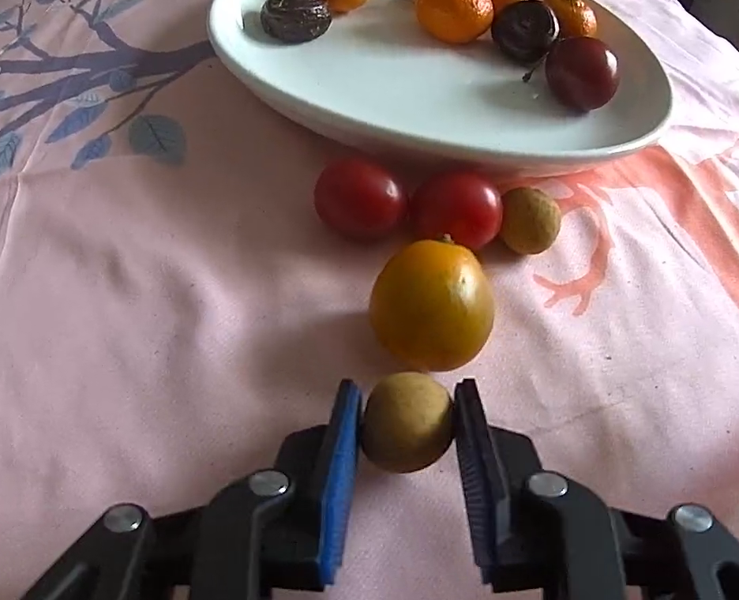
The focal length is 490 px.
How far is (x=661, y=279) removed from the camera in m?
0.18

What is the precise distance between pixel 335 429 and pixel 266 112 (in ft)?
0.53

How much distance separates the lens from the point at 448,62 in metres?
0.24

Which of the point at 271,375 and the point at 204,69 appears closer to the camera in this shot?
the point at 271,375

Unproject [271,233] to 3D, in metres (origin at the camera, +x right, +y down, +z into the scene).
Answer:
(-0.035, -0.024, 0.171)

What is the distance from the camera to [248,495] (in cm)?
7.8

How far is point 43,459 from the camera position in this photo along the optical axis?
0.387ft

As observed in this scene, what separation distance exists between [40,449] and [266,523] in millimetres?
95

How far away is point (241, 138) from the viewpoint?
0.650ft

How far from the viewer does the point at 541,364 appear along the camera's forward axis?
5.98 inches

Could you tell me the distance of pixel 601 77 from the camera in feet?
0.66

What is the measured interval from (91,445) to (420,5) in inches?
10.30

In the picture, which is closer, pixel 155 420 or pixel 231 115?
pixel 155 420

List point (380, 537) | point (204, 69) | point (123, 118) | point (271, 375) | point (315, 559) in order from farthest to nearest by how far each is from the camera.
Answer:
point (204, 69)
point (123, 118)
point (271, 375)
point (380, 537)
point (315, 559)

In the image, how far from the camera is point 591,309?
16.6 centimetres

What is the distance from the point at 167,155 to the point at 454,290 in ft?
0.46

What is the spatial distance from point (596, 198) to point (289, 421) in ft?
0.53

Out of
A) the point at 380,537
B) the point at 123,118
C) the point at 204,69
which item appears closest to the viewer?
the point at 380,537

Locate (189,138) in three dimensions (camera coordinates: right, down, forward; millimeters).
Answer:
(-81, -70, 196)

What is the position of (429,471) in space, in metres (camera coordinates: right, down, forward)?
(0.016, 0.048, 0.130)

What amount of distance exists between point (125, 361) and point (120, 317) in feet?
0.05

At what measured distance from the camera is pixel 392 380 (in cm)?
12.0
